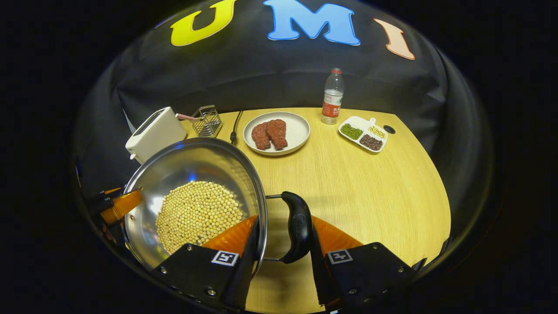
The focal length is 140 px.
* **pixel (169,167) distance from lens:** 19 cm
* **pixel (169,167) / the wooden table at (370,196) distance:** 42 cm
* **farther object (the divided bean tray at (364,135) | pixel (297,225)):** the divided bean tray at (364,135)
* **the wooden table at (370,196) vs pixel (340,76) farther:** pixel (340,76)
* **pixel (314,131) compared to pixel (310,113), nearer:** pixel (314,131)
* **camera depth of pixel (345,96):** 48 cm
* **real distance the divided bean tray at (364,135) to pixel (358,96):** 24 cm
